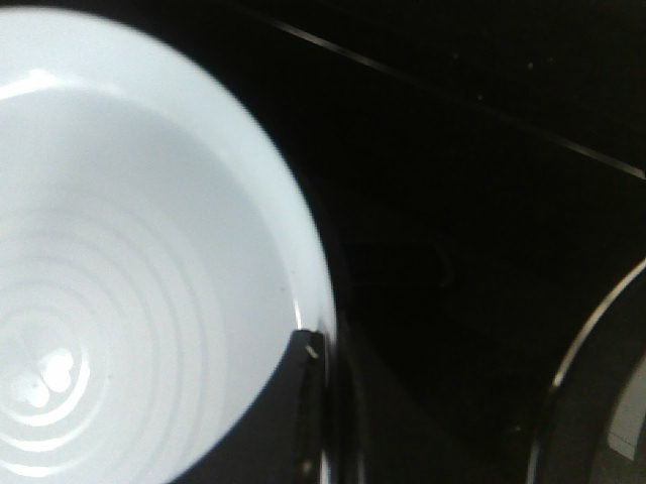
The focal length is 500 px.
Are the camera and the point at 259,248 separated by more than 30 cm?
no
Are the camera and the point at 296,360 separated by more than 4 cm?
yes
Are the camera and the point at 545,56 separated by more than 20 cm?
no
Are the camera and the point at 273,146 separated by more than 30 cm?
no
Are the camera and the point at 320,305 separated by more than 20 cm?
no
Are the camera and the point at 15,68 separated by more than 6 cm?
yes
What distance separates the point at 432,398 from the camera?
roughly 13.6 cm
